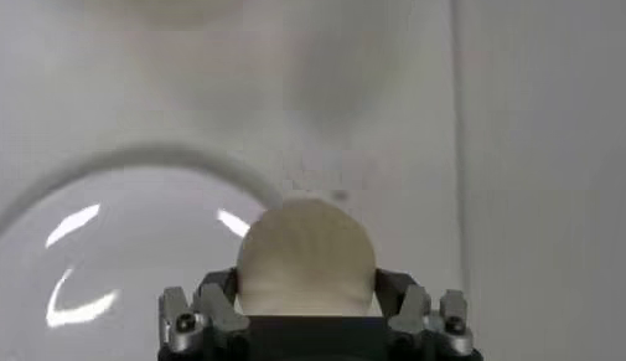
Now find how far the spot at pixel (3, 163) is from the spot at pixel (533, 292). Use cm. 50 centimetres
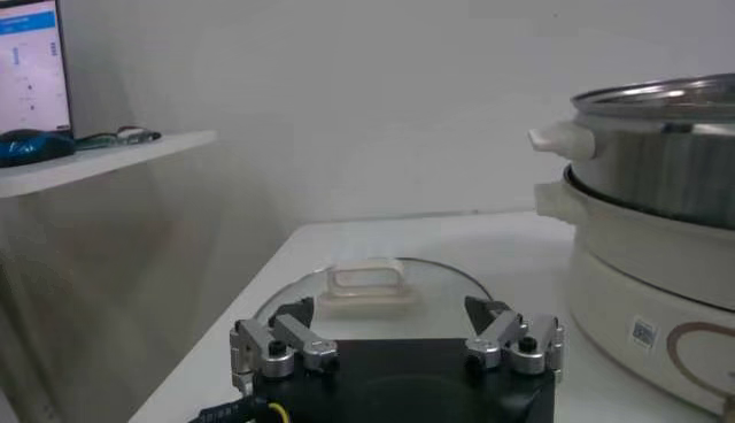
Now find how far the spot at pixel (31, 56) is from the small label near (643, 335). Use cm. 94 centimetres
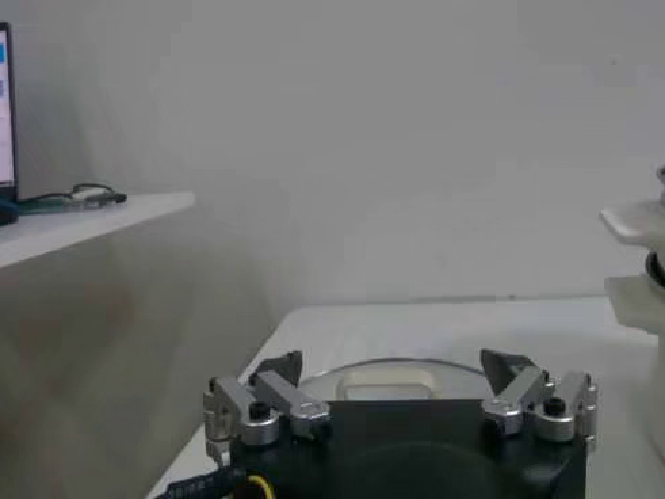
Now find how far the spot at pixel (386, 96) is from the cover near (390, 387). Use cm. 42 centimetres
